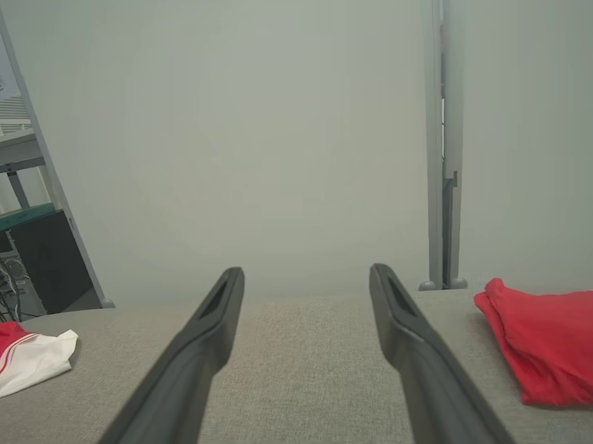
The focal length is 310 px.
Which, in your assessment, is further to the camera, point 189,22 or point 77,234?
point 77,234

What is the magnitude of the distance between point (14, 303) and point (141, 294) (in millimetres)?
962

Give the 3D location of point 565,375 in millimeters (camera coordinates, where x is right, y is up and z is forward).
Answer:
(215, -122, 231)

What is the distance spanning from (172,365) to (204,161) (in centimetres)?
74.4

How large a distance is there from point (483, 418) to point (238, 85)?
0.747 meters

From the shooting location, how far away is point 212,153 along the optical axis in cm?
75.4

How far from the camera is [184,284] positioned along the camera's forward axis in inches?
34.44

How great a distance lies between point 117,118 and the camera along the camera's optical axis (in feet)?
2.535

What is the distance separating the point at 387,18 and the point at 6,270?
1.724m

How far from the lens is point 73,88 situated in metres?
0.772

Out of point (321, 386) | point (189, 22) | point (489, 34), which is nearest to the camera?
point (321, 386)

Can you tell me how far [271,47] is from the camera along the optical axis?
67.2 cm

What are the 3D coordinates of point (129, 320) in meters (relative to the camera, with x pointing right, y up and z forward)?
(-0.277, -0.163, 0.508)

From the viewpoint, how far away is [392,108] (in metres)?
0.662

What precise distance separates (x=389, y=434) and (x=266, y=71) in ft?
2.220

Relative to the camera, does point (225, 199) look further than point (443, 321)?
Yes

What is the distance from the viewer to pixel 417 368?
67 mm

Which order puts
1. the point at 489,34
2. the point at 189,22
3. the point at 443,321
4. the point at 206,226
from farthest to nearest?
the point at 206,226
the point at 189,22
the point at 489,34
the point at 443,321

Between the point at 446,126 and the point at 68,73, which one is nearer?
the point at 446,126

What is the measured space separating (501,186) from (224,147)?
61.7 cm

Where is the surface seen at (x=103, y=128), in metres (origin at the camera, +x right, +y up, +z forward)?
(-0.470, 0.227, 0.785)

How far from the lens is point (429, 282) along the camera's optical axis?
746 mm

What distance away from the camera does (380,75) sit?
65.0 cm
